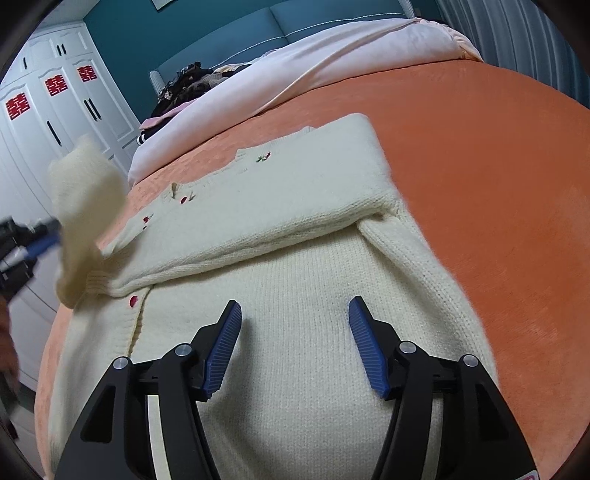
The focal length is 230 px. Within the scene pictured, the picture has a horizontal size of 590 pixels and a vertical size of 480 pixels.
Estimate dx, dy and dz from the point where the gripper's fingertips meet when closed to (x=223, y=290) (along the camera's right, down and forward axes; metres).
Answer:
(-0.049, -0.008, 0.016)

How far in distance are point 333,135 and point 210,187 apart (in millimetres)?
163

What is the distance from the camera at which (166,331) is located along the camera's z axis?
13.4 cm

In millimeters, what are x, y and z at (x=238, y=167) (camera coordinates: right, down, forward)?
(-73, -104, 274)

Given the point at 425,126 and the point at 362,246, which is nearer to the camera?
the point at 362,246

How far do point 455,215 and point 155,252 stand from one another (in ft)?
0.815

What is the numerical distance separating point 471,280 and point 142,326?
0.225 metres

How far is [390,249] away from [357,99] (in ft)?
1.300

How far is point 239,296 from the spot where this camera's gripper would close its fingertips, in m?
0.038

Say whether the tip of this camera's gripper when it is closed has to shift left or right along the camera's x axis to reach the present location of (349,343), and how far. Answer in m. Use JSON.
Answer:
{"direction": "right", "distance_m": 0.024}

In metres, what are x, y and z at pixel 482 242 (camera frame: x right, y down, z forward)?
(0.105, -0.003, 0.095)

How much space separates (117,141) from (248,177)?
171.1cm

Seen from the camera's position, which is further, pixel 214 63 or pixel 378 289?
pixel 214 63

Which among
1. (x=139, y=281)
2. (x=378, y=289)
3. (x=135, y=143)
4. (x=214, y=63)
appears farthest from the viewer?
(x=135, y=143)

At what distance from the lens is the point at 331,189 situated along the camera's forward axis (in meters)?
0.144

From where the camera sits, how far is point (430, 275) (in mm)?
86

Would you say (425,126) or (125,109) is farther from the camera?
(125,109)

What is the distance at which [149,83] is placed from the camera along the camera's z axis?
42.95 inches

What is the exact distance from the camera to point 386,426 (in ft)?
0.208

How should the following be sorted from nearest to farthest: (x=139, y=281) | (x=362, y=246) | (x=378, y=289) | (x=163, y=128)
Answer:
(x=378, y=289)
(x=362, y=246)
(x=139, y=281)
(x=163, y=128)

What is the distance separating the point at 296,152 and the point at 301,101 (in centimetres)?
40.2

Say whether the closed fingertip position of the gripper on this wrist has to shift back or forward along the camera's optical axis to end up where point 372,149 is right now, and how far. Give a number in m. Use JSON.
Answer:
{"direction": "forward", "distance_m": 0.031}

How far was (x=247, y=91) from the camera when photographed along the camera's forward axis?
1.832ft

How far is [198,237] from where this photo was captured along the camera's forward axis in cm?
17.3

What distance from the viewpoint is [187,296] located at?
0.500ft

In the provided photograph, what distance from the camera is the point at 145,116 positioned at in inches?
50.75

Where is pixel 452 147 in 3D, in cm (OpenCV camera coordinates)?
(14.8, -9.4, 16.1)
